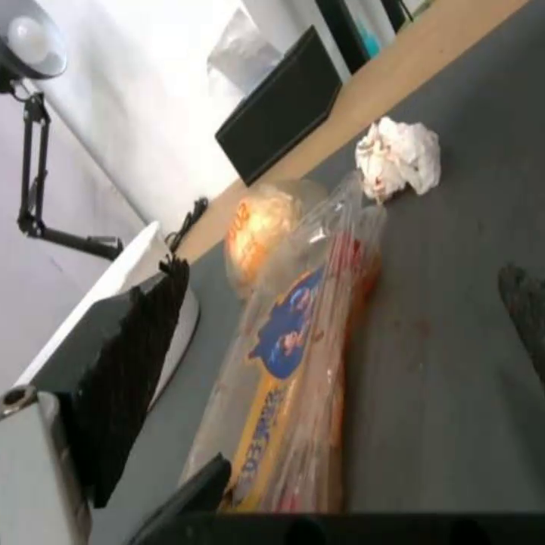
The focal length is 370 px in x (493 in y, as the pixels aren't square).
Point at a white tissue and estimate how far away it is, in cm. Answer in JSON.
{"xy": [399, 154], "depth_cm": 27.4}
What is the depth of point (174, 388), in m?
0.372
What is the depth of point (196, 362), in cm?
37.3
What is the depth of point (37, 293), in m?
1.076
